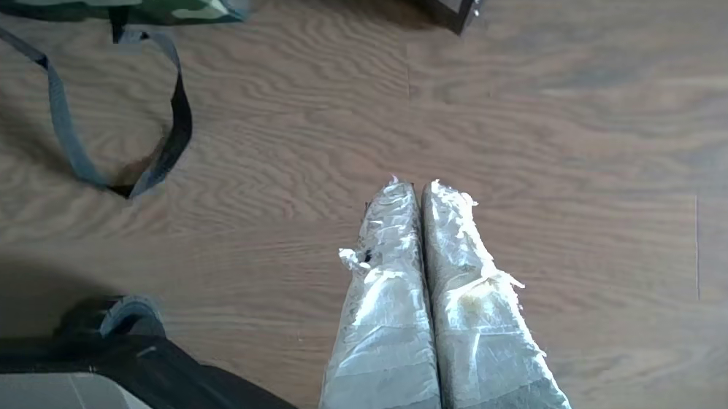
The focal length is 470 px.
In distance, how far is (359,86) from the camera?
1.792ft

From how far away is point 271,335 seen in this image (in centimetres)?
56.7

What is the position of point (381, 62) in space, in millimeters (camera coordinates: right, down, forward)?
(19, -161, 543)

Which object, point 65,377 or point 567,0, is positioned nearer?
point 65,377

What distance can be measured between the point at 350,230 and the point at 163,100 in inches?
10.67

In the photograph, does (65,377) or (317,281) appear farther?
(317,281)

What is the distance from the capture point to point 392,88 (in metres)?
0.543

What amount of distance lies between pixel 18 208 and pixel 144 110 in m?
0.205

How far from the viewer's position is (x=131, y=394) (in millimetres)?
328

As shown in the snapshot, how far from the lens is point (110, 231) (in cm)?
58.0

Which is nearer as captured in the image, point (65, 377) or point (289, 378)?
point (65, 377)

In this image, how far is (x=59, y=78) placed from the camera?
1.877 ft

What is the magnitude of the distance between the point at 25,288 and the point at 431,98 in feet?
1.821

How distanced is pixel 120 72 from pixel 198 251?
9.15 inches

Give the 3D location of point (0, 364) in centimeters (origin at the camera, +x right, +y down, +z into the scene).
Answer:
(-27.1, 12.0, 34.7)

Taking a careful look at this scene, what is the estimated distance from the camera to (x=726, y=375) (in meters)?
0.521

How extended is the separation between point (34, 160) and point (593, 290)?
689 millimetres

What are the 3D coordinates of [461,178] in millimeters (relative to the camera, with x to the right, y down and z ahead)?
(111, -29, 538)

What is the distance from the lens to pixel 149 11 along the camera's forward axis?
46.2cm

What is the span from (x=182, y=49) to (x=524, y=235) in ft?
1.494

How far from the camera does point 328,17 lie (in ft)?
1.794
